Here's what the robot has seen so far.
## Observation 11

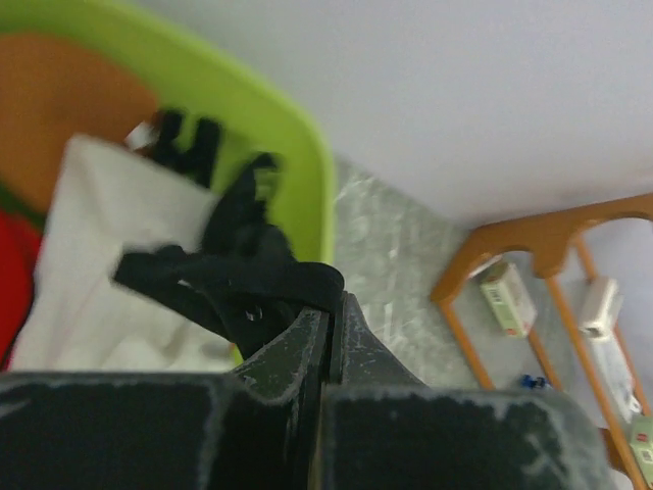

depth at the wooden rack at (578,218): 56.4 cm
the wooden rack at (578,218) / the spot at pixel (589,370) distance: 20.8 cm
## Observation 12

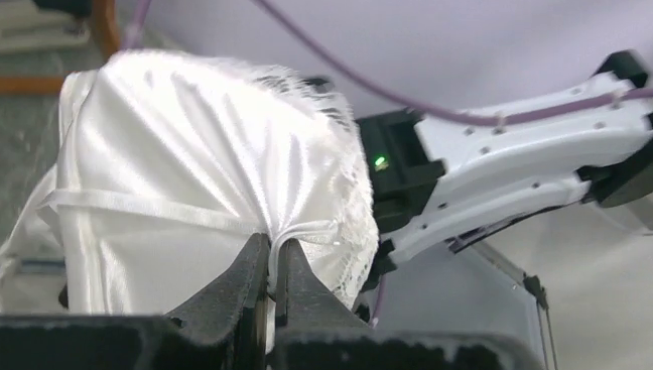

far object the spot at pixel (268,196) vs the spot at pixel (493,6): the spot at pixel (493,6)
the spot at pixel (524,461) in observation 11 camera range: 3.0 cm
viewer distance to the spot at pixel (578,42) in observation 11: 34.1 cm
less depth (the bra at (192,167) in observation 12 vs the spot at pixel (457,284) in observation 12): the bra at (192,167) in observation 12
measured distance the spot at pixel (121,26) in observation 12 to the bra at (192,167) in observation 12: 56.1 cm
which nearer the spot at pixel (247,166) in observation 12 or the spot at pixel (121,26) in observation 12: the spot at pixel (247,166) in observation 12
